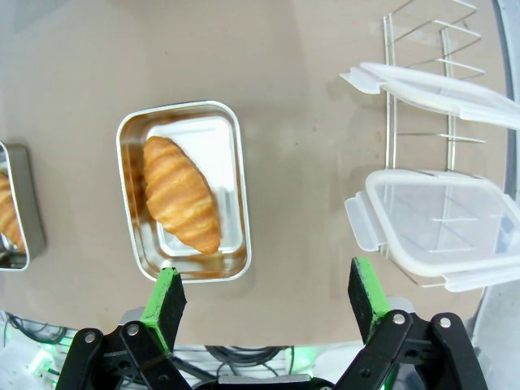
Pulling the container located at (15, 166) toward the side edge of the photo it's closest to: left or right?
(A) left (B) right
A

For a viewer looking at a mirror reflection of this photo, which item sits on the left-hand side, the bread located at (181, 202) or the lid located at (444, 223)?
(A) the bread (B) the lid
B

